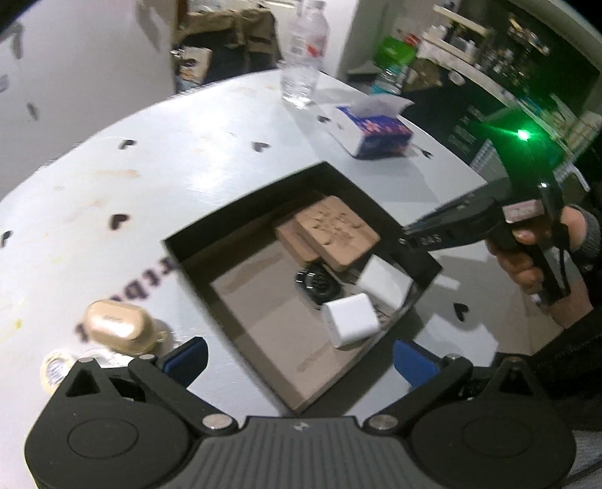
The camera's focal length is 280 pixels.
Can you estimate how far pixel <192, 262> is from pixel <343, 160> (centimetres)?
28.5 centimetres
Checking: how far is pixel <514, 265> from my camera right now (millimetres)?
173 millimetres
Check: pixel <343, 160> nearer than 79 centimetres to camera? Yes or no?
yes
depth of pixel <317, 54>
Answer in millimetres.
393 millimetres
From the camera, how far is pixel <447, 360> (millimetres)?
91 millimetres
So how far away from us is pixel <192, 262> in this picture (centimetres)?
26.2 centimetres
